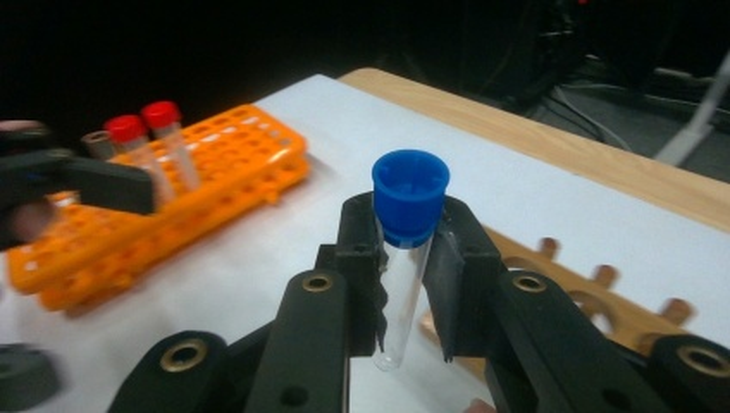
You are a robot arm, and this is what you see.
Q: Actual length of the blue cap, please. Use m. Just the number.
A: 0.020
Q: Measure the width of the blue cap from the image. Use m. Just the number.
A: 0.013
Q: Between the blue cap located at <408, 171> and the orange rack located at <92, 255>, what's the distance? Use m. Just the number.
A: 0.289
Q: which is nearer, the orange rack or the blue cap
A: blue cap
